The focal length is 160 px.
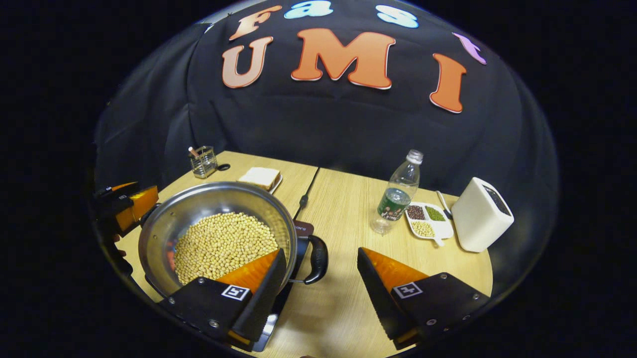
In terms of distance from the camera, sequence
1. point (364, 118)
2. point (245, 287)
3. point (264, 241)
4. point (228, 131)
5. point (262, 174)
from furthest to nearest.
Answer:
point (228, 131)
point (364, 118)
point (262, 174)
point (264, 241)
point (245, 287)

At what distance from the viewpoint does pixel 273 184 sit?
43.5 cm

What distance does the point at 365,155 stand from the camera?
1.977ft

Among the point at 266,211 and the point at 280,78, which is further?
the point at 280,78

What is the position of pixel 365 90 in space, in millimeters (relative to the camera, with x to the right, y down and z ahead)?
(159, -363, 453)

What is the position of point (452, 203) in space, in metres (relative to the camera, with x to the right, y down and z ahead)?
(0.527, 0.093, 0.465)

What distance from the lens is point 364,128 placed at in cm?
54.0

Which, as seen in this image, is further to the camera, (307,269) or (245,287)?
(307,269)

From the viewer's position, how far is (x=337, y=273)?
25.5cm

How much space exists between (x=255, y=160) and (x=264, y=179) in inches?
8.97

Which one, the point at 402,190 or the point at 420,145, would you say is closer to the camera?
the point at 402,190

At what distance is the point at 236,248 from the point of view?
22.1cm

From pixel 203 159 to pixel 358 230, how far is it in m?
0.536

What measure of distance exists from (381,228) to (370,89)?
1.649 feet

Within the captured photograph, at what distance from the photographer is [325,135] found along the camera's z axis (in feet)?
1.920

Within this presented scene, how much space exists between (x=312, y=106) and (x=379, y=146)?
30.4 cm

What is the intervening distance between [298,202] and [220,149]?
0.595m

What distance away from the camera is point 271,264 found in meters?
0.107

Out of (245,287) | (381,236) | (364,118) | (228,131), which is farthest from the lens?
(228,131)

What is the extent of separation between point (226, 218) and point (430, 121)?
0.713 metres

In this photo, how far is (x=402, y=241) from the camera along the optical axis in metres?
0.327

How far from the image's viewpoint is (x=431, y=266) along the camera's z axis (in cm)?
25.0

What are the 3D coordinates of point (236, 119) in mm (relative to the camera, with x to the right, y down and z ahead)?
(-370, -316, 582)
